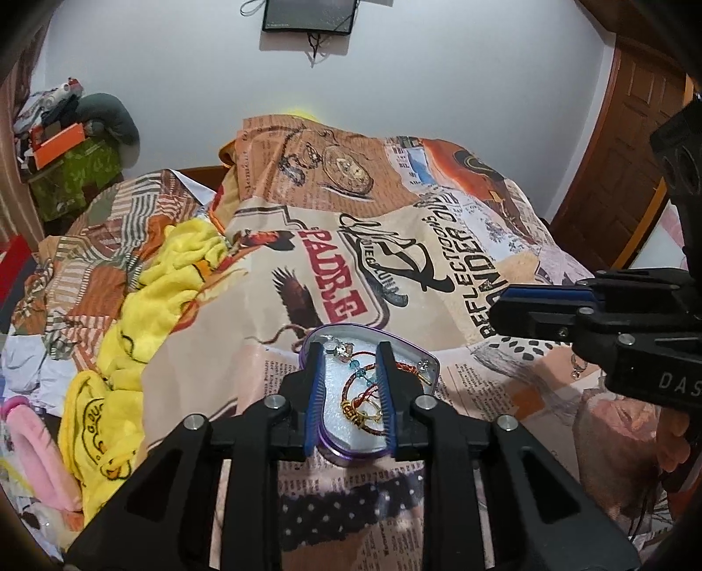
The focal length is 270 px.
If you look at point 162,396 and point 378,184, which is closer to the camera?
point 162,396

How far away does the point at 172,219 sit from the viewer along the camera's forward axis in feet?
2.100

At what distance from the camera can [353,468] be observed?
5.87 inches

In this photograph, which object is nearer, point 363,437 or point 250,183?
point 363,437

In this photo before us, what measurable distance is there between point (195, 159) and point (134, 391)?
1.391 metres

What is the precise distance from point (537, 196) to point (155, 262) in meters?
2.384

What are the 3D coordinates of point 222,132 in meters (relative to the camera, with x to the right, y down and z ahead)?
(-0.670, -0.777, 1.116)

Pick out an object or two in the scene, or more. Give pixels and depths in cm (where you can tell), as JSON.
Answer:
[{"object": "pink slipper", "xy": [35, 453]}, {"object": "small ring", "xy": [576, 369]}, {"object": "purple heart-shaped tin", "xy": [424, 358], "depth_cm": 19.4}, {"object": "red cord bracelet", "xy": [367, 384]}, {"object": "yellow blanket", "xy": [145, 308], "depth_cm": 26.0}, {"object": "wooden door", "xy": [632, 154]}]

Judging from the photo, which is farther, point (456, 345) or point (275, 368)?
point (456, 345)

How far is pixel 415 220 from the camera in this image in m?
0.389

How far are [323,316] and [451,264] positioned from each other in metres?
0.169

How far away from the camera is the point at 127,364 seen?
230 mm

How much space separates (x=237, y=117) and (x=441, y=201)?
46.85 inches

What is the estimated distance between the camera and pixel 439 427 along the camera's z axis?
66mm

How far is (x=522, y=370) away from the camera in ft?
0.602

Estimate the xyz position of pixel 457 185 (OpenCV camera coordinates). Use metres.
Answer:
(0.282, -0.263, 0.652)

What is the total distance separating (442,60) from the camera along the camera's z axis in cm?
98.8

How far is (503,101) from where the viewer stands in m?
1.159
